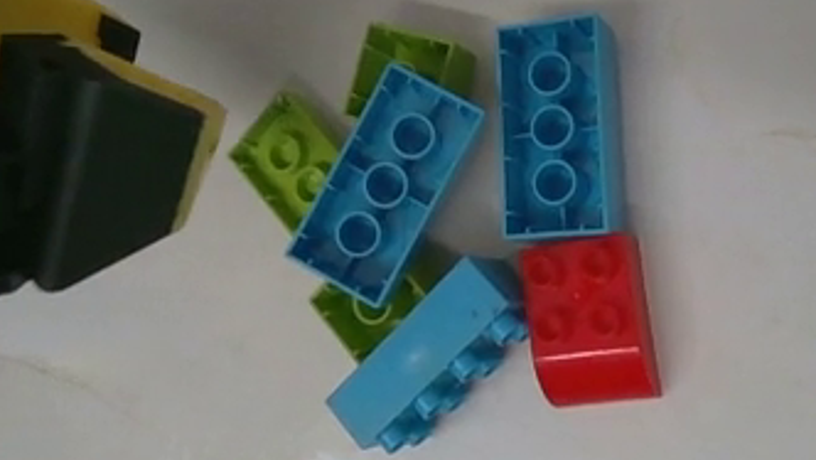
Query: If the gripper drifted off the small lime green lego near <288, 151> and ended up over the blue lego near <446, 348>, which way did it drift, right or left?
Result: right
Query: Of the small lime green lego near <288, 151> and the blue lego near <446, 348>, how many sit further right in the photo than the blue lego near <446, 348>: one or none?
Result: none
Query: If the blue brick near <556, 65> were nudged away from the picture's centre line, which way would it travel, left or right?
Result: right
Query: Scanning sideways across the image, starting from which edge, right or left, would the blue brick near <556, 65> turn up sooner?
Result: right
